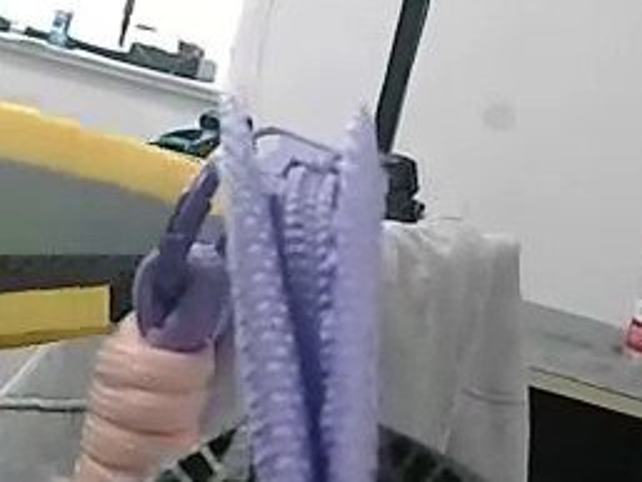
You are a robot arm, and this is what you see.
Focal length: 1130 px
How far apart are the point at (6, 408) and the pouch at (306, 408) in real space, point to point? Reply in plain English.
Straight-line distance, the point at (6, 408) to the pouch at (306, 408): 554 mm.
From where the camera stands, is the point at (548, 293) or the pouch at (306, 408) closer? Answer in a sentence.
Of the point at (548, 293) and the pouch at (306, 408), the shallower in depth is the pouch at (306, 408).
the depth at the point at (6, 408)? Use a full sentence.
The distance between the camera and the point at (6, 408) comes out to 642 mm.
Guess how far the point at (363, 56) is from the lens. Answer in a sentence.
The distance from the camera to the point at (363, 56) is 1989 mm.
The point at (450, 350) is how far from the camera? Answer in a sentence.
By my estimate, the point at (450, 350) is 760 mm from the camera.
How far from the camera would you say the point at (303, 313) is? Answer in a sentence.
Seen from the camera, the point at (303, 313) lies at a depth of 128 mm.
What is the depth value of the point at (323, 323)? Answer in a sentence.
By my estimate, the point at (323, 323) is 126 mm from the camera.
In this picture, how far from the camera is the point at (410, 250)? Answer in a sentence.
The range from the camera to the point at (410, 250) is 701 mm.
